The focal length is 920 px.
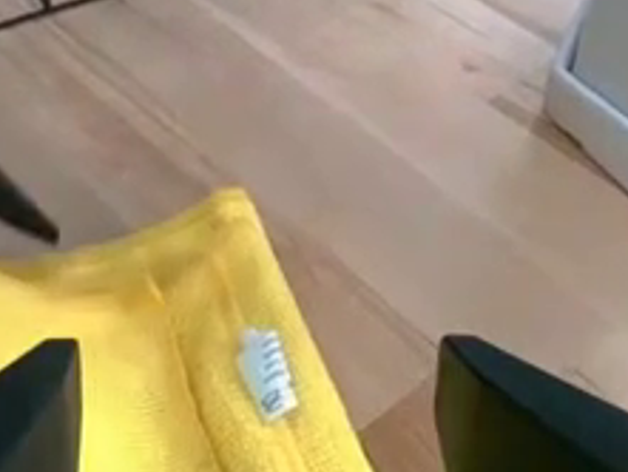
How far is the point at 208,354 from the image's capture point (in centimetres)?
25.9

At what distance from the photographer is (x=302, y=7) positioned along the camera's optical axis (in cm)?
38.1

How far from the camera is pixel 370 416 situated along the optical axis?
26.1 cm

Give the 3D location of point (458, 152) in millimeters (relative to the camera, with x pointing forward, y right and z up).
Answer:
(330, 49, 29)

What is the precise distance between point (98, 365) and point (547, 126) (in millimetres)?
181

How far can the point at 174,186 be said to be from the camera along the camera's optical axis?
31.3 cm

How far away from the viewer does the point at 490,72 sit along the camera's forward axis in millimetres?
359

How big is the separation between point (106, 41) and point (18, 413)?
302 mm

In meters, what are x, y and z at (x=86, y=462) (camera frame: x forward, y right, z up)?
(0.236, -0.060, -0.059)

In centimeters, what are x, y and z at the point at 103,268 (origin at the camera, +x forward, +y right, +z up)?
(27.9, -6.5, -1.0)

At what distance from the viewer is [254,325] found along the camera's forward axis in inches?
10.36

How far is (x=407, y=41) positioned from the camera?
369mm

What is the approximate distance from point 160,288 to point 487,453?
0.192 m

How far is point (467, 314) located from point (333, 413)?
59 mm

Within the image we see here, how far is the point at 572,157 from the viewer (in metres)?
0.331

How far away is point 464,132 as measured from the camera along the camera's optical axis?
0.337m

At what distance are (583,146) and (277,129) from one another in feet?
0.344

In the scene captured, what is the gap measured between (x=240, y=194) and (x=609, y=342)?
116 millimetres
